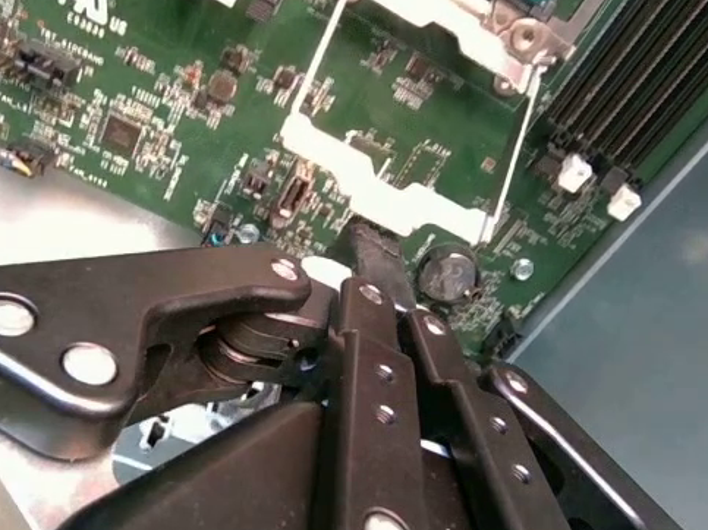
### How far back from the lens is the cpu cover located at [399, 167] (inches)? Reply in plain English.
It's roughly 7.8 in from the lens.

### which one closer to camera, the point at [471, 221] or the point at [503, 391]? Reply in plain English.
The point at [503, 391] is closest.

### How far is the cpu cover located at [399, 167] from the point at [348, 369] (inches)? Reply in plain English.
Roughly 4.7 in.

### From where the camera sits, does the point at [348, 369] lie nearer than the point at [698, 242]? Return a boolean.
true

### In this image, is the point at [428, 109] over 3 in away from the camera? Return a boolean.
true

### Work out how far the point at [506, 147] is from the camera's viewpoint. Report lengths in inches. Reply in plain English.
The depth is 7.7 in.

